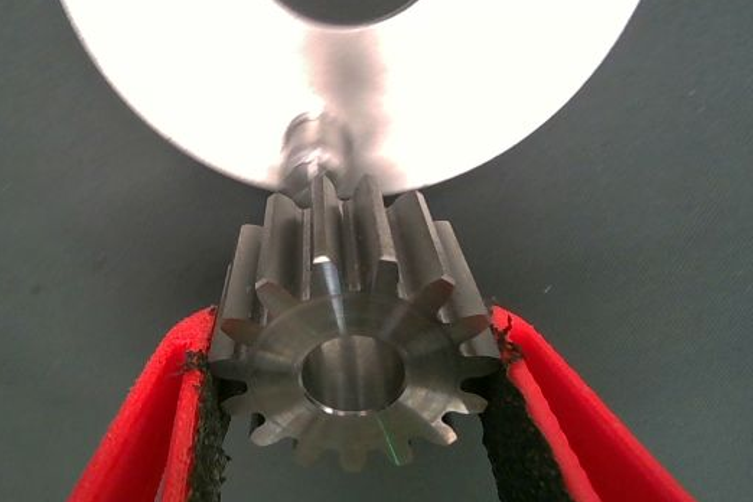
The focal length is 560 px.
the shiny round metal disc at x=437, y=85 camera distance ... 14cm
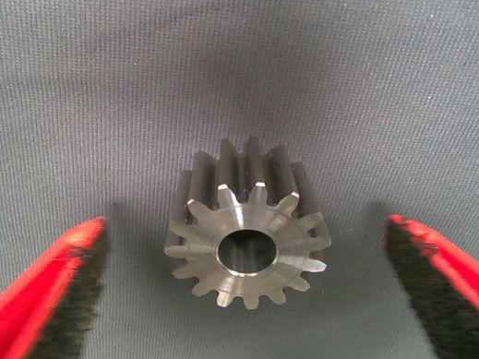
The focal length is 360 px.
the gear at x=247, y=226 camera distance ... 9cm
